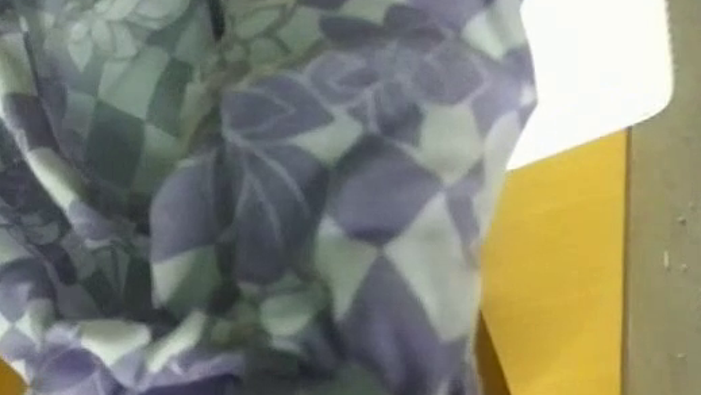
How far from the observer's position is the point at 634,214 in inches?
30.45

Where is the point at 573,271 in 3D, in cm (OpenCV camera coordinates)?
(17.3, 6.0, 83.1)

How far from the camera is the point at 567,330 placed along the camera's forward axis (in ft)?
2.899

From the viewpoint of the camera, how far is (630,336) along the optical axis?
2.859 ft

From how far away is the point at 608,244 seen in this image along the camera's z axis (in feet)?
2.673

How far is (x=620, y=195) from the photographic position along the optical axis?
0.782 metres

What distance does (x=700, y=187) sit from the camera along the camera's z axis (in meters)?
0.624

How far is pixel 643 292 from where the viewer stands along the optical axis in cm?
79.5

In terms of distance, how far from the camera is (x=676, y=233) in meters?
0.689

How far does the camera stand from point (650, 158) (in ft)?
2.316
